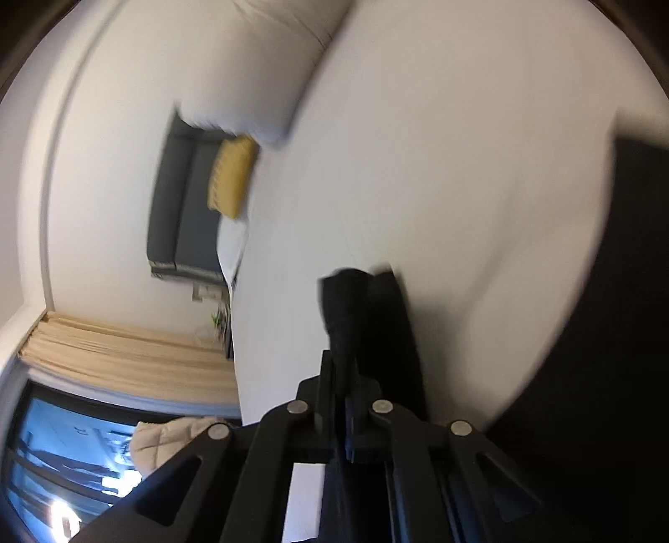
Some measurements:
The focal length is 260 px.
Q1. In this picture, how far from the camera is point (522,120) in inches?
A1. It's roughly 3.0 inches from the lens.

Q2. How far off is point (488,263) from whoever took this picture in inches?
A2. I'd estimate 3.7 inches.

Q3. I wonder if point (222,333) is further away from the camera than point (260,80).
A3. yes

